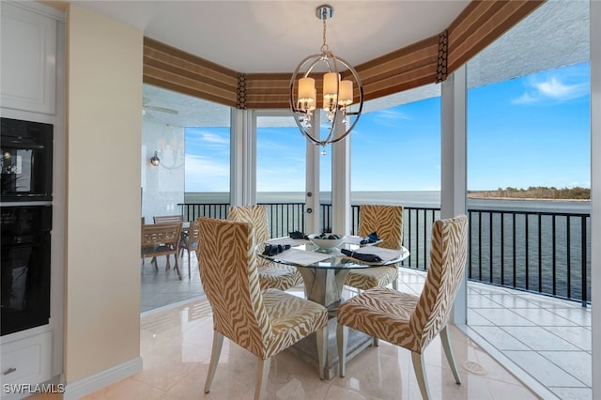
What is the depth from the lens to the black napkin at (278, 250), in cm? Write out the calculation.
Edges: (264, 248), (290, 248)
True size parallel to the image plane ≈ 17.9 cm
Size in pixels = 290 - 264 = 26 px
Focal length ≈ 270 px
Distance from the camera = focal length * true size / size in pixels = 270 * 17.9 / 26 = 185.9 cm
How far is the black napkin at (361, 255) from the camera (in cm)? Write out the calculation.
Edges: (341, 253), (382, 260)
True size parallel to the image plane ≈ 25.2 cm
Size in pixels = sqrt((382 - 341)^2 + (260 - 253)^2) = 42 px
Distance from the camera = focal length * true size / size in pixels = 270 * 25.2 / 42 = 162.0 cm
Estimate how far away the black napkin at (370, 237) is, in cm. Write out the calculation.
Edges: (360, 244), (378, 235)
True size parallel to the image plane ≈ 15.9 cm
Size in pixels = sqrt((378 - 360)^2 + (244 - 235)^2) = 20 px
Distance from the camera = focal length * true size / size in pixels = 270 * 15.9 / 20 = 214.7 cm
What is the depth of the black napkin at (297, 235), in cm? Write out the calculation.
Edges: (288, 234), (307, 235)
True size parallel to the image plane ≈ 17.4 cm
Size in pixels = sqrt((307 - 288)^2 + (235 - 234)^2) = 19 px
Distance from the camera = focal length * true size / size in pixels = 270 * 17.4 / 19 = 247.3 cm
